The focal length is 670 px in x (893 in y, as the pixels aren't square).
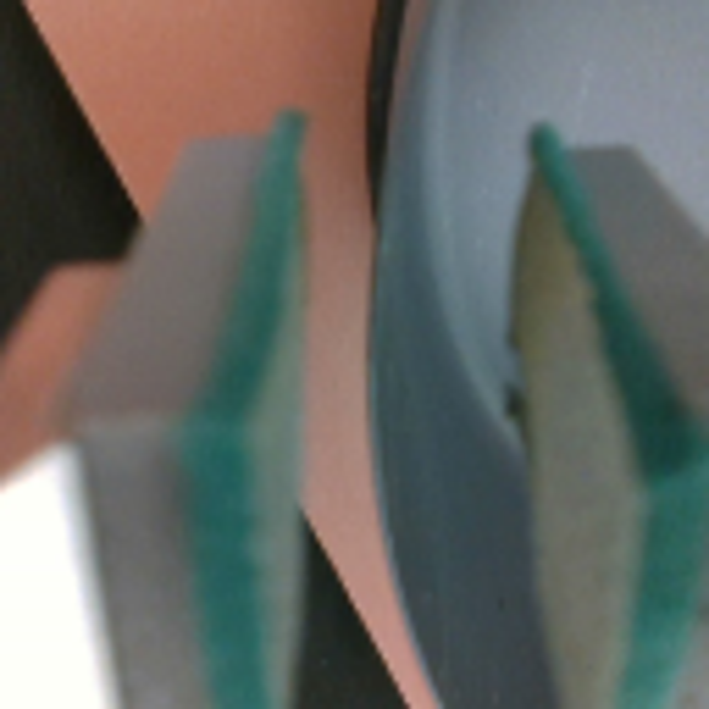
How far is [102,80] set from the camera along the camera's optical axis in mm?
122

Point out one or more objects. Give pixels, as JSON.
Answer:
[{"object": "grey-blue vessel", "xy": [445, 335]}]

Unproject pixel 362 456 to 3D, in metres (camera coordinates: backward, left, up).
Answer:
(-0.162, -0.002, -0.017)

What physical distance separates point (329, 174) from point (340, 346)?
0.099 feet

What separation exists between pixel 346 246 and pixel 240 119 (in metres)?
0.029

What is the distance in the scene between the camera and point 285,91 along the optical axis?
0.128 metres

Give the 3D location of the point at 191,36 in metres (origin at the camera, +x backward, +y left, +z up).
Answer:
(-0.122, 0.029, 0.044)

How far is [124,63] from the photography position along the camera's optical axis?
12.2 cm

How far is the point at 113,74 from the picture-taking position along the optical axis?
0.122 metres

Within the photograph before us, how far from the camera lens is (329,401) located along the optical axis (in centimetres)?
15.6

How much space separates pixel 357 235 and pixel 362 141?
0.049 ft

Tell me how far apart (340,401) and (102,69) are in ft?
0.234

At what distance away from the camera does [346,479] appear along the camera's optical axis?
162mm

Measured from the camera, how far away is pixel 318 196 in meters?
0.137

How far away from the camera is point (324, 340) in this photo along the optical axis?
0.150 m
